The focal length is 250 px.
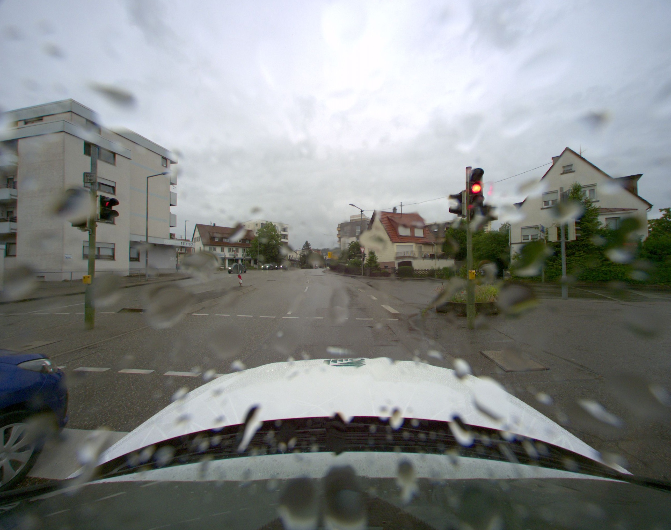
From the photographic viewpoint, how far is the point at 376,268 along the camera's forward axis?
32.0 m

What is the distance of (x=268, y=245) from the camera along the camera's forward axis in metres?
72.0

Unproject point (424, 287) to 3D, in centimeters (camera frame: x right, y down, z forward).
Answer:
(523, 147, 1566)

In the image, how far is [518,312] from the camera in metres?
6.70

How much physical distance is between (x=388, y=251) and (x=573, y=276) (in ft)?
62.1

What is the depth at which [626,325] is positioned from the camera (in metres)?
5.11

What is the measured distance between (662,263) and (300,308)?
896 inches

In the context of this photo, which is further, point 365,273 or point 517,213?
point 365,273

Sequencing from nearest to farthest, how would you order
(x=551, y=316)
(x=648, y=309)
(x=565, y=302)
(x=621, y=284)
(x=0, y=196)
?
(x=551, y=316) < (x=648, y=309) < (x=565, y=302) < (x=621, y=284) < (x=0, y=196)

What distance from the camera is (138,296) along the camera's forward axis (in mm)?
11660

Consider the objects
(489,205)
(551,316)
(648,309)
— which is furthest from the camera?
(648,309)

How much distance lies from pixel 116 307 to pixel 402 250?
29282 mm

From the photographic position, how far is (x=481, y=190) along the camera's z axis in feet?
17.2

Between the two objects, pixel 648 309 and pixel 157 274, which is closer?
pixel 648 309

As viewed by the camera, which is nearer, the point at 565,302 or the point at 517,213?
the point at 565,302

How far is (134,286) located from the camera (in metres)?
16.4

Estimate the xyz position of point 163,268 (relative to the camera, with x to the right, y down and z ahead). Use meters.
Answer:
(-21.47, 0.55, 30.59)

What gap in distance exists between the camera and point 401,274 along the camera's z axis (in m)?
28.7

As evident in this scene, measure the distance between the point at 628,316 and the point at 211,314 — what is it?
10730 mm

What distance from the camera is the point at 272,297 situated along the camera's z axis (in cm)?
1107

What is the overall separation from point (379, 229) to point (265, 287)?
23468 mm

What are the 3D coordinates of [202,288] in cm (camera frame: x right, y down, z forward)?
(-781, 142, 1424)

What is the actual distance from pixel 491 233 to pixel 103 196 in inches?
1271
